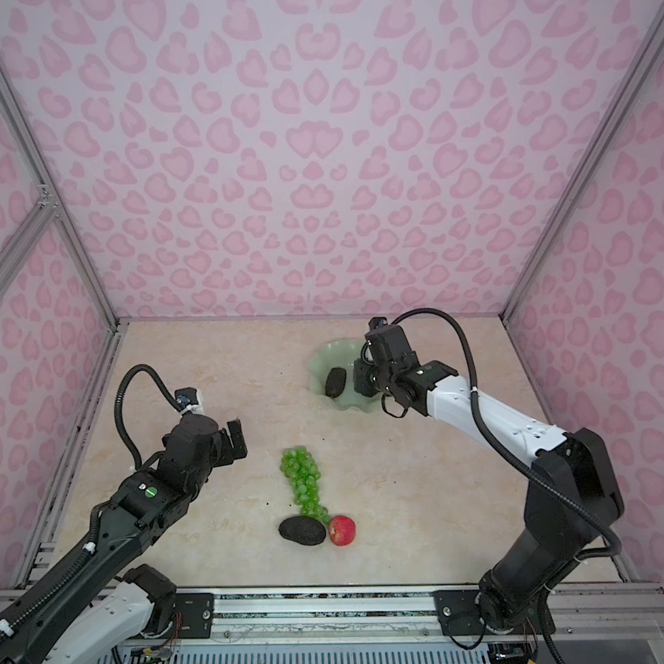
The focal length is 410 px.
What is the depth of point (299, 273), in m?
1.16
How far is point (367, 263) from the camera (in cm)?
113.3
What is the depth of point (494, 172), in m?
0.94
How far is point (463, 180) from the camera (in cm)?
95.5
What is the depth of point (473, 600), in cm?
75.7
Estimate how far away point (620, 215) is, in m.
0.85
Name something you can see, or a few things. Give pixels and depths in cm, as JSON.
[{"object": "aluminium corner post", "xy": [587, 165], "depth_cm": 89.1}]
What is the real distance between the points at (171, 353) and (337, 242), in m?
0.55
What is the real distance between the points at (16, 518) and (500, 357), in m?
1.23
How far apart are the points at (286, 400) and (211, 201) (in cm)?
52.1
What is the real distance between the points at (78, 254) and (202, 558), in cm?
79.3
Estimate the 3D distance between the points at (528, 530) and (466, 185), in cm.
76.3
